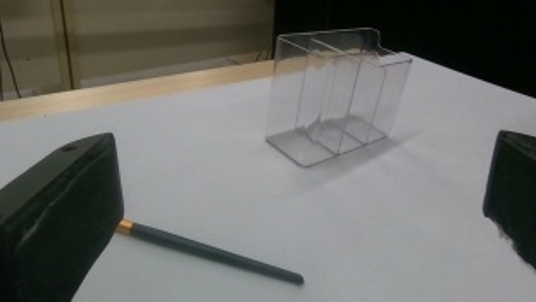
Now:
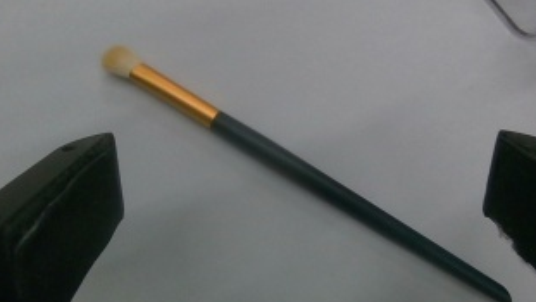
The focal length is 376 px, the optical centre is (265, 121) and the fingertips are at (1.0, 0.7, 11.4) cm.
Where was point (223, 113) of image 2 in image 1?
[136, 223]
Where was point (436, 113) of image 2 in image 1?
[259, 208]
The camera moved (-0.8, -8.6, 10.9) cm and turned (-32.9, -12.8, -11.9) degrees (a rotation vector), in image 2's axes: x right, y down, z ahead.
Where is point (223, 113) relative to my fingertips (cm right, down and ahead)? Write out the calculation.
Same point in image 1: (136, 223)
Lens distortion: small
With the camera's turn undone = (136, 223) rotated by (32.9, 12.8, 11.9) degrees = (229, -18)
Disparity in y = -18 - 113 = -131 px
Pixels from centre = -18 - 121 = -139 px
Depth = (focal length × move down - pixels from centre × move ahead) / disparity = (376 × (-8.6) - (-139) × 10.9) / (-131) = (-3233.6 - (-1515.1)) / (-131) = -1718.5 / (-131) = 13.1 cm
Right of the camera = (x - centre x) × depth / focal length = (223 - 265) × 13.1 / 376 = -1.5 cm
Down from the camera = (y - centre y) × depth / focal length = (113 - 121) × 13.1 / 376 = -0.3 cm
From the fingertips = (right, down, depth) - fingertips = (-1.5, -0.3, 13.1) - (1.0, 0.7, 11.4) = (-2.5, -1.0, 1.7) cm
Would closing now pinch that exact spot? no
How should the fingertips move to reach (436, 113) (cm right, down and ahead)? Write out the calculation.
Same point in image 1: (259, 208)
Lens distortion: small
With the camera's turn undone = (259, 208) rotated by (32.9, 12.8, 11.9) degrees = (352, -9)
Disparity in y = -9 - 113 = -122 px
Pixels from centre = -9 - 121 = -130 px
Depth = (focal length × move down - pixels from centre × move ahead) / disparity = (376 × (-8.6) - (-130) × 10.9) / (-122) = (-3233.6 - (-1417)) / (-122) = -1816.6 / (-122) = 14.9 cm
Right of the camera = (x - centre x) × depth / focal length = (436 - 265) × 14.9 / 376 = 6.8 cm
Down from the camera = (y - centre y) × depth / focal length = (113 - 121) × 14.9 / 376 = -0.3 cm
From the fingertips = (right, down, depth) - fingertips = (6.8, -0.3, 14.9) - (1.0, 0.7, 11.4) = (5.8, -1.0, 3.5) cm
Would closing now pinch that exact spot? no
